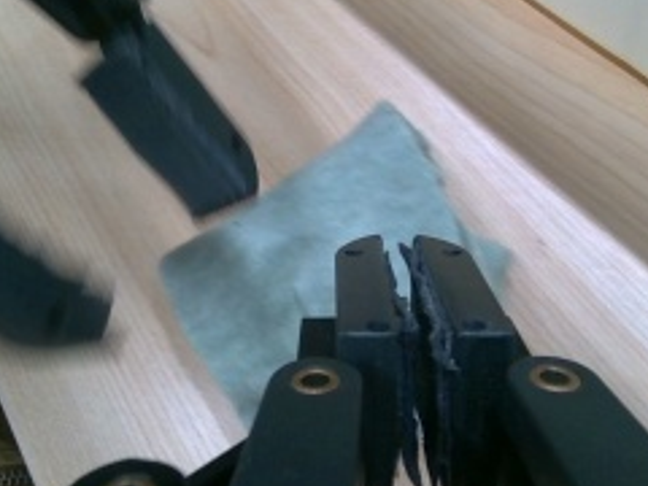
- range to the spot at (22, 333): 0.094 m.
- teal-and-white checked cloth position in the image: Can't see any teal-and-white checked cloth.
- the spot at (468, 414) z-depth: 0.066 m.
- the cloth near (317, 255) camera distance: 0.180 m.
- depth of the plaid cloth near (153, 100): Not in this picture.
